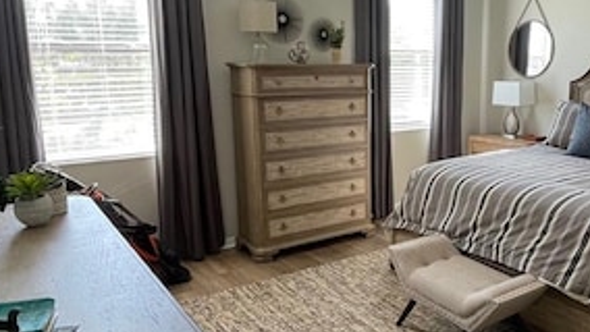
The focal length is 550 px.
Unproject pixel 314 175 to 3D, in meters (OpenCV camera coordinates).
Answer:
(0.18, 0.07, 4.12)

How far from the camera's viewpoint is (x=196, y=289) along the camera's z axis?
368cm

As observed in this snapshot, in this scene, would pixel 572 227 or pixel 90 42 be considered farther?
pixel 90 42

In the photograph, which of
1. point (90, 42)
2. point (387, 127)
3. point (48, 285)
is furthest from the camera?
point (387, 127)

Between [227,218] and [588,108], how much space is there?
9.20ft

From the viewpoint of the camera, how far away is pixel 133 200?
4.11m

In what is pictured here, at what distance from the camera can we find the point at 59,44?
3.78 m

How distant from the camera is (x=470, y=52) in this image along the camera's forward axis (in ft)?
17.0

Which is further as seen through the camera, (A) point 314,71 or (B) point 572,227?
(A) point 314,71

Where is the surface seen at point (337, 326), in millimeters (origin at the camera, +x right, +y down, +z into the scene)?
(253, 867, 2994)

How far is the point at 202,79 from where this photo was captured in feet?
13.1

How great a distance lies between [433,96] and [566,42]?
129cm

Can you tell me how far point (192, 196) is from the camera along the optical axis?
4.05m

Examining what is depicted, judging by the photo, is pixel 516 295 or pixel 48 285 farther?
pixel 516 295

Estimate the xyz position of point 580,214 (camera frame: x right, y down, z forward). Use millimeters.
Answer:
(1325, 231, 2312)

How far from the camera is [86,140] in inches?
155

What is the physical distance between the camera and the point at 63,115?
3.87 meters

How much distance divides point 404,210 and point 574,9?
2483mm

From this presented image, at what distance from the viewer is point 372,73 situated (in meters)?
4.55

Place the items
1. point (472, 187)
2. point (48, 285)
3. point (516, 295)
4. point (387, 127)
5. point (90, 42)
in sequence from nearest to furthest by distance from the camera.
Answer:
point (48, 285) < point (516, 295) < point (472, 187) < point (90, 42) < point (387, 127)

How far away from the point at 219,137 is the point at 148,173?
1.70 ft

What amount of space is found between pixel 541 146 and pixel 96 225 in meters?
3.16

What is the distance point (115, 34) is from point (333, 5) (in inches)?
61.4
